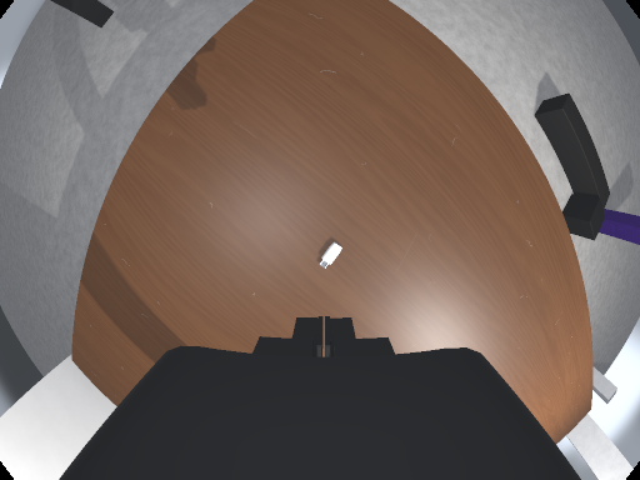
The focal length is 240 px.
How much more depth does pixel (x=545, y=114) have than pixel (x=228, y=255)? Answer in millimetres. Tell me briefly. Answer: From the viewpoint, pixel (x=545, y=114) is farther than pixel (x=228, y=255) by approximately 415 millimeters.
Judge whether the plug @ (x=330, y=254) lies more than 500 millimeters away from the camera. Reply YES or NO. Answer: NO.
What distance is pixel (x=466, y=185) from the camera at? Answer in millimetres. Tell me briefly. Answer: Along the camera's viewing axis, pixel (x=466, y=185) is 230 millimeters out.
